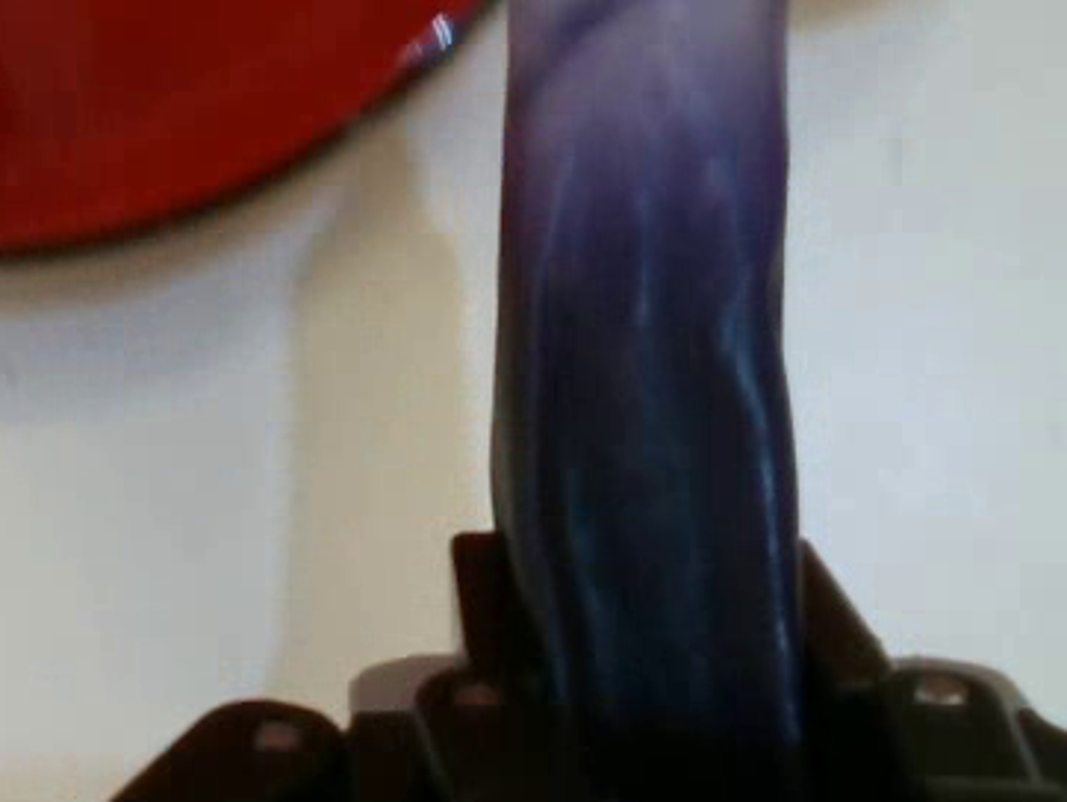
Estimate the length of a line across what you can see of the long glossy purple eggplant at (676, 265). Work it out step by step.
Physical size: about 2.5 cm
Edges: (503, 270), (783, 263)
Size in pixels = sqrt((783 - 503)^2 + (270 - 263)^2) = 280 px
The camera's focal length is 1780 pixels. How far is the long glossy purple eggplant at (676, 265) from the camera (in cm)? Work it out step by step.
Distance = focal length * physical size / size in pixels = 1780 * 2.5 / 280 = 15.9 cm
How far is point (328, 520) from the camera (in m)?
0.333
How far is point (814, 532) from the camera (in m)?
0.326
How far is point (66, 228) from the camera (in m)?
0.309
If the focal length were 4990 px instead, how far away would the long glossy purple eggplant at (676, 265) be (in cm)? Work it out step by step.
Distance = focal length * physical size / size in pixels = 4990 * 2.5 / 280 = 44.6 cm
